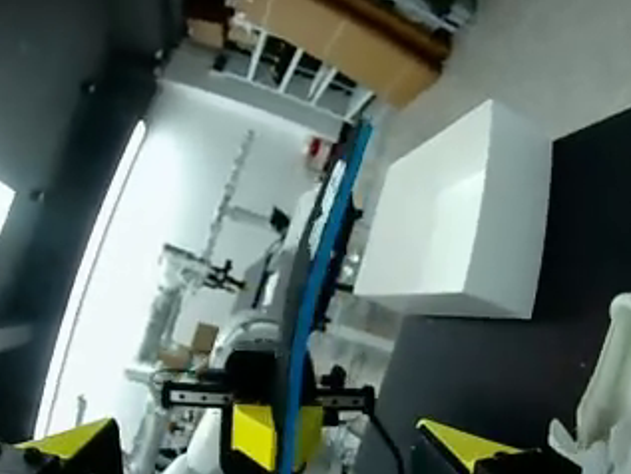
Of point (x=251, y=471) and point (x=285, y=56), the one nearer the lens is point (x=251, y=471).
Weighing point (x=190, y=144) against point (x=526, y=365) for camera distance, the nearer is point (x=526, y=365).
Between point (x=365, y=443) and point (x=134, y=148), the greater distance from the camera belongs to point (x=134, y=148).
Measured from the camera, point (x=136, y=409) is 4.19 m away.
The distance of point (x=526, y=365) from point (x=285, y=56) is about 4.77 m.
